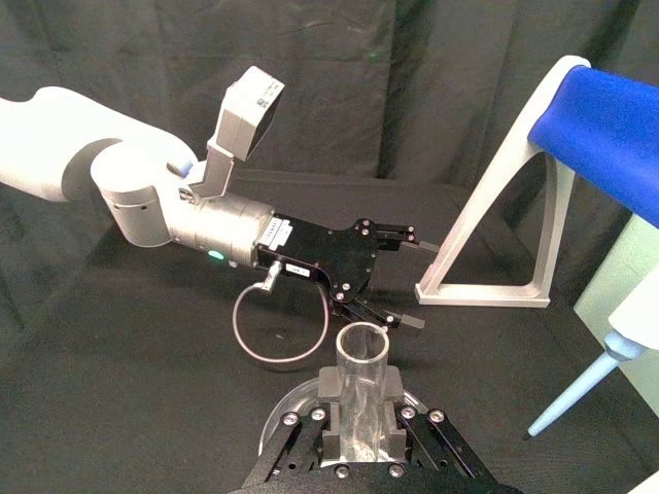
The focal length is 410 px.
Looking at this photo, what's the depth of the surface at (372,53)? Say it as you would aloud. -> Six hundred fifty-nine millimetres
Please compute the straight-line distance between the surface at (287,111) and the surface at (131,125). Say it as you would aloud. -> Three hundred eighty millimetres
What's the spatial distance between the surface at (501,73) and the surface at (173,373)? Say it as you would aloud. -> Six hundred seventy millimetres
